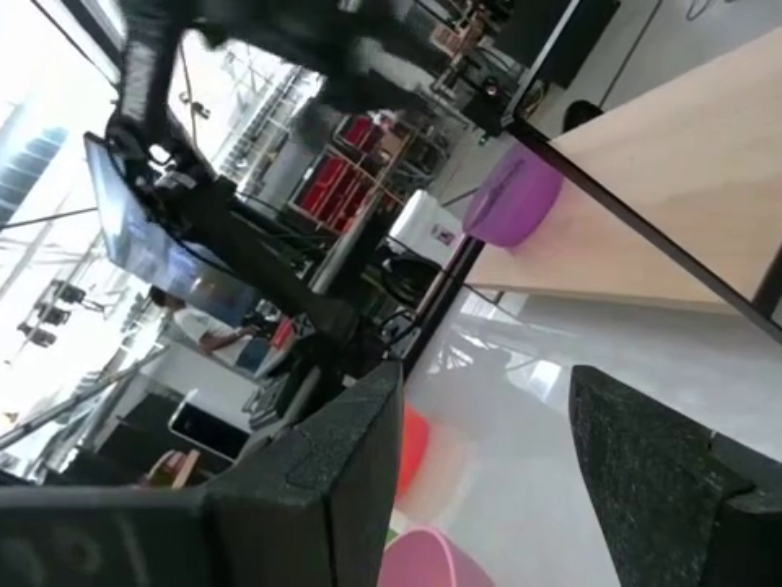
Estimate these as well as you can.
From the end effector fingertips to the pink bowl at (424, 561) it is 11.3 in.
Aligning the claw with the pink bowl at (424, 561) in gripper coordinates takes 0.8 in to the left and 9.1 in down.
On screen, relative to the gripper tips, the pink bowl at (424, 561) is lower.
